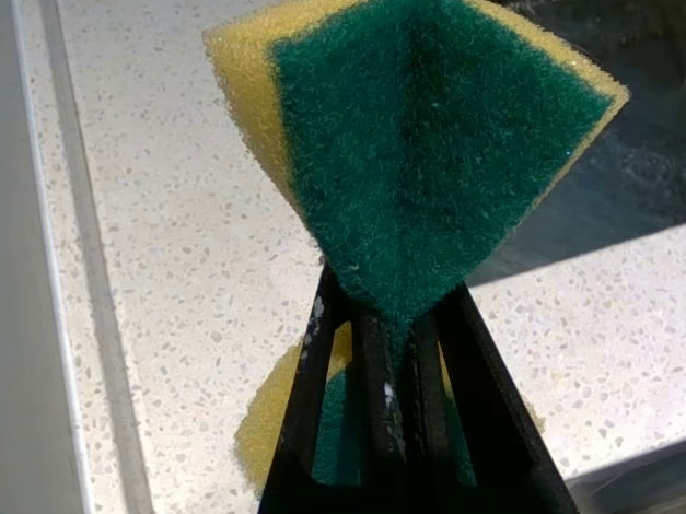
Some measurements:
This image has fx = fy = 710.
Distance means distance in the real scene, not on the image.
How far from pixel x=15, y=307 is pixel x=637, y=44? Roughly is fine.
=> about 24 in
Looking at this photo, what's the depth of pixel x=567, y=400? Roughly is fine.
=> about 12 in
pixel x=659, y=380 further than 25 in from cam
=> no
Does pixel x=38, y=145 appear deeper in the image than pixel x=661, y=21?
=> no
